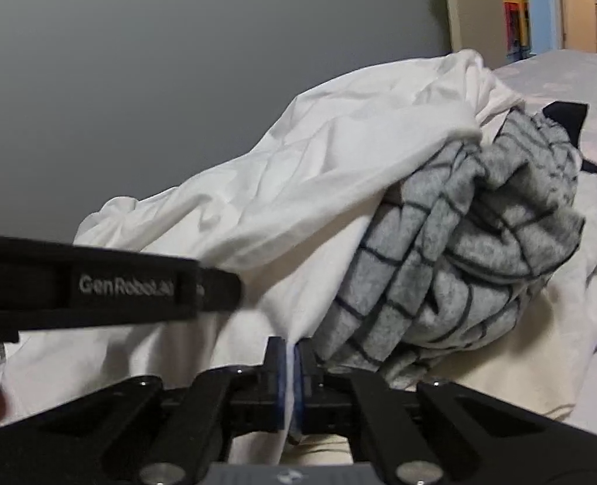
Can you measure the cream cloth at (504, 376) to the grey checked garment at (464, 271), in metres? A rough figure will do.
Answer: ~0.07 metres
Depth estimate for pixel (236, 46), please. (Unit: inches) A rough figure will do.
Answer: ~47 inches
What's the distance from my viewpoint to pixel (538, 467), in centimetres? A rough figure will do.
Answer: ~5 centimetres
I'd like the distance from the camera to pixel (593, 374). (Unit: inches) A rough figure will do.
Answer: ~9 inches
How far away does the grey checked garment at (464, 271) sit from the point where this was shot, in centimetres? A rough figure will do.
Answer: ~20 centimetres
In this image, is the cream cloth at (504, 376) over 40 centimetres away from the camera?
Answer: no
